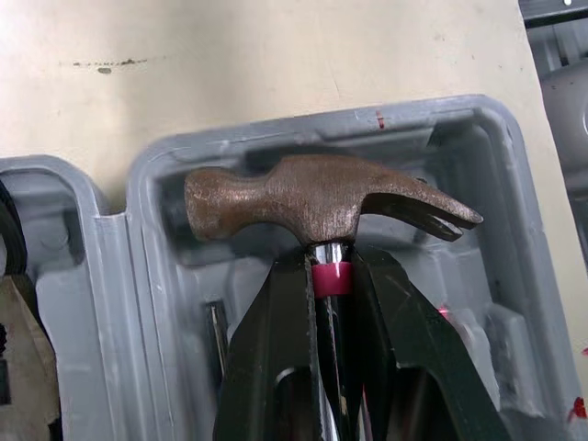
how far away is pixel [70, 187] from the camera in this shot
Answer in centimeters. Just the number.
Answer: 9.9
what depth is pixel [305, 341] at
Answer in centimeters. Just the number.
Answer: 6.2
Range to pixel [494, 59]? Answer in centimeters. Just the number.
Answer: 13.2
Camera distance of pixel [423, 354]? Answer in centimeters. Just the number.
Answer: 6.1
